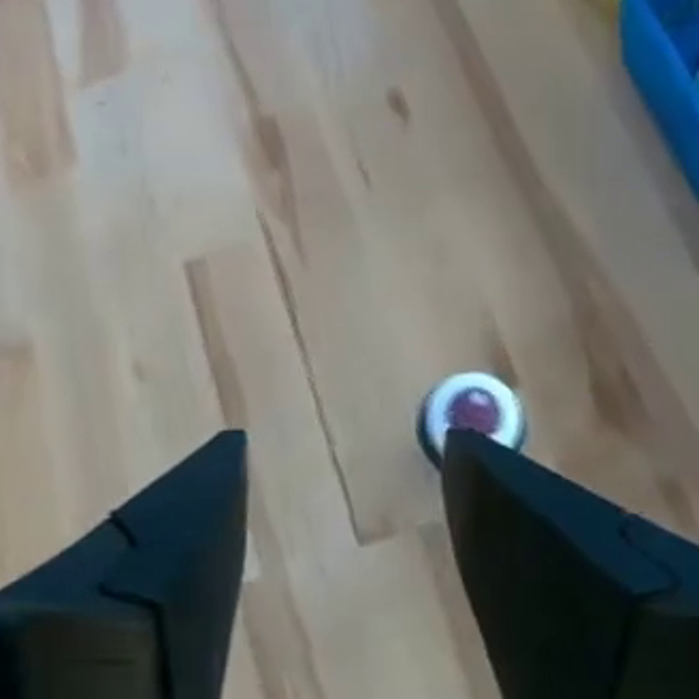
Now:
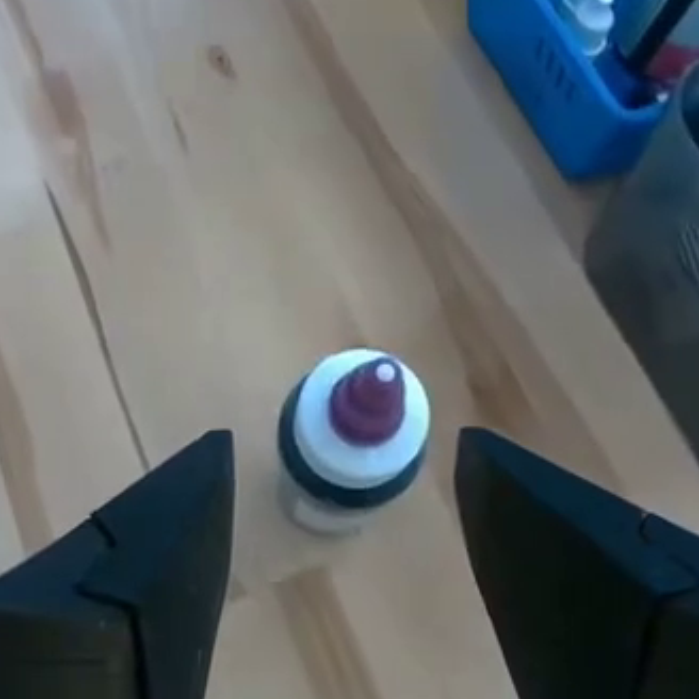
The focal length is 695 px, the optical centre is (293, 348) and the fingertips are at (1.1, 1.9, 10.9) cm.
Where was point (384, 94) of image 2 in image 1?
[538, 128]
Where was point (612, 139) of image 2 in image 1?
out of view
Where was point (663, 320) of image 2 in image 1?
out of view
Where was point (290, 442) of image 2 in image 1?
[424, 427]
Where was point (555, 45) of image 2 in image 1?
[682, 99]
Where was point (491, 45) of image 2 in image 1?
[641, 81]
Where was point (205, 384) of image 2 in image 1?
[375, 372]
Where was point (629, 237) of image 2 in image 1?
out of view
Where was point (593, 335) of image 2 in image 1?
out of view
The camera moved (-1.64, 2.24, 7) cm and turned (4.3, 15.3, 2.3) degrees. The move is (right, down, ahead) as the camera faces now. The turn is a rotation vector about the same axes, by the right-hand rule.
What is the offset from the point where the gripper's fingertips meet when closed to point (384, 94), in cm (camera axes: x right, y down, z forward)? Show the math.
Match in image 1: (538, 128)
Lens distortion: small
Corrected for the turn = (538, 128) rotated by (-4.3, -15.3, -2.3) degrees = (333, 189)
Disparity in y = 189 - 94 = 95 px
Pixels from centre = 189 - 348 = -159 px
Depth = (focal length * move down - pixels from centre * move ahead) / disparity = (695 * 2.24 - (-159) * 7) / 95 = (1556.8 - (-1113)) / 95 = 2669.8 / 95 = 28.1 cm
Right of the camera = (x - centre x) * depth / focal length = (384 - 293) * 28.1 / 695 = 3.7 cm
Down from the camera = (y - centre y) * depth / focal length = (94 - 348) * 28.1 / 695 = -10.3 cm
Offset = (right, down, depth) - fingertips = (3.7, -10.3, 28.1) - (1.1, 1.9, 10.9) = (2.6, -12.2, 17.2) cm
Between the fingers? no
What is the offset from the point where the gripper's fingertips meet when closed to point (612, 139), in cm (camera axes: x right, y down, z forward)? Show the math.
Match in image 1: out of view, so can't triangulate
Depth: about 23.2 cm
Right of the camera: about 10.8 cm
Down from the camera: about -7.0 cm
Offset = (right, down, depth) - fingertips = (10.8, -7.0, 23.2) - (1.1, 1.9, 10.9) = (9.7, -8.9, 12.3) cm
Between the fingers? no
